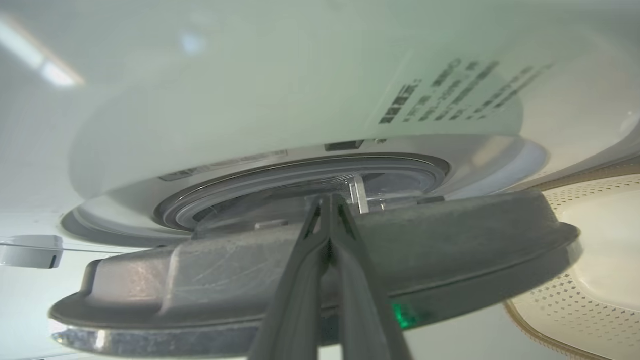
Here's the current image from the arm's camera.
Prompt: In this picture, how far from the camera is the spot at (542, 320)?
Response: Approx. 39.3 cm.

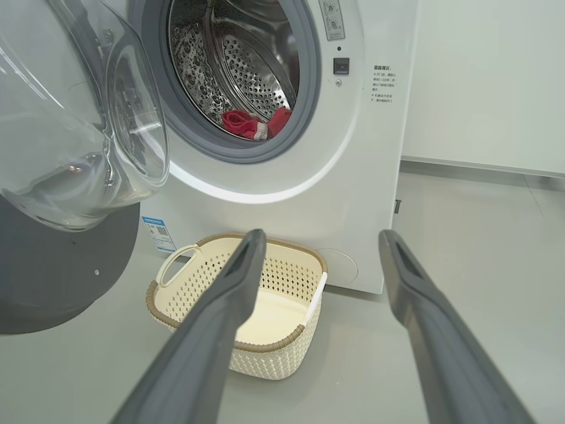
Prompt: In this picture, how far from the camera is the spot at (99, 370)?
Response: Approx. 53.1 cm.

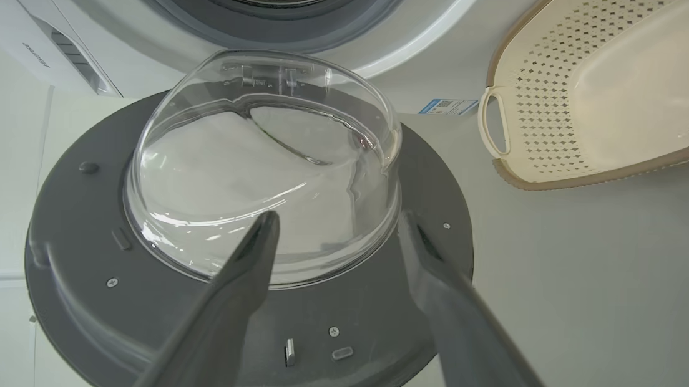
Prompt: In this picture, how far from the camera is the spot at (68, 13)?
Response: Approx. 29.7 cm.

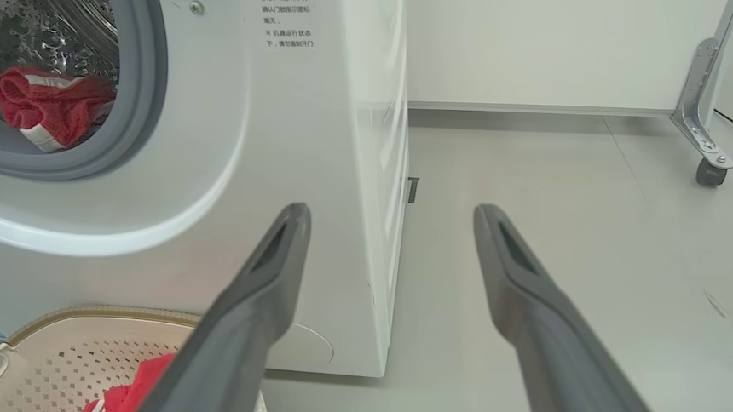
Prompt: In this picture, how far from the camera is the spot at (92, 90)?
Response: Approx. 39.7 cm.

